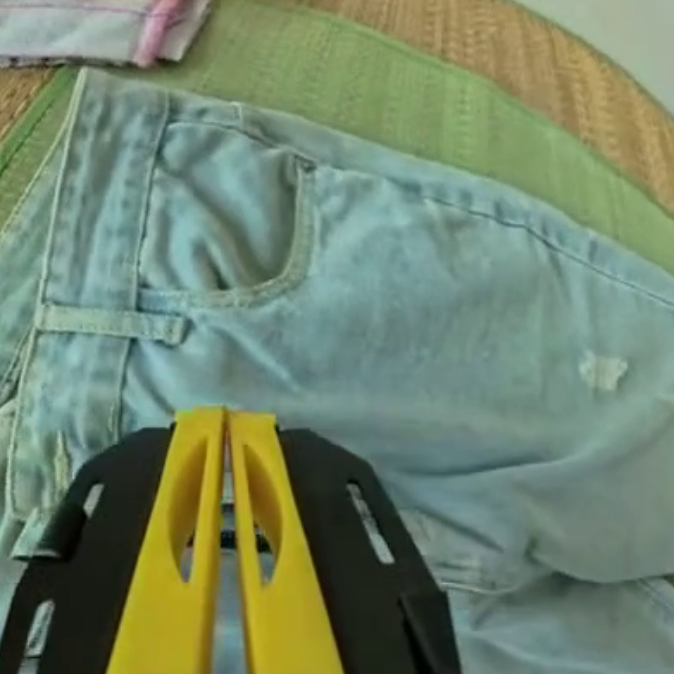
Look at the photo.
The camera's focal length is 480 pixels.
How far is the surface at (x=324, y=223) from where the picture was taken? Answer: about 32.0 centimetres
The surface at (x=430, y=64) vs the surface at (x=238, y=307): is the first one nearer the camera? Yes or no? Answer: no
What's the range from the camera to the surface at (x=226, y=114)? Answer: about 30.5 centimetres
The surface at (x=564, y=140) is how far from the camera? Answer: about 51.7 centimetres
Estimate depth: the surface at (x=581, y=99). Answer: about 58.4 centimetres
Let me check the distance from the surface at (x=564, y=140) to the surface at (x=9, y=380). Answer: about 58.1 centimetres
